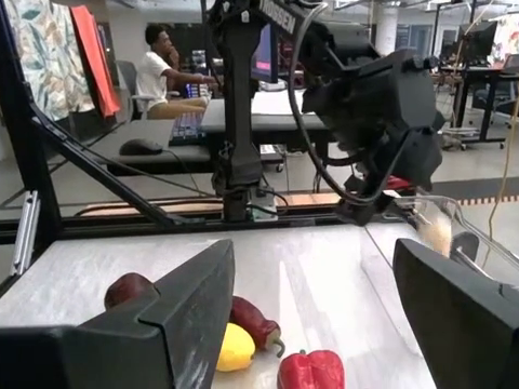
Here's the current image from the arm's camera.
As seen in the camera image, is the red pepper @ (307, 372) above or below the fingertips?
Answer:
Below.
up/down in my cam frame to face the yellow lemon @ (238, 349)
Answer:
Down.
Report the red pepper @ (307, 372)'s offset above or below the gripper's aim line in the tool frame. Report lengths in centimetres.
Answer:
Down 21.6 cm.
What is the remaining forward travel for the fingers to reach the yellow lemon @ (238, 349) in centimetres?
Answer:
21.1 cm.
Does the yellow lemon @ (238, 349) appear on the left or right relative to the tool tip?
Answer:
Left.
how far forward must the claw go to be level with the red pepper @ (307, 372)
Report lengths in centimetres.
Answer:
15.6 cm.
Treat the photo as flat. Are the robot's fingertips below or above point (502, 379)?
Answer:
Above.
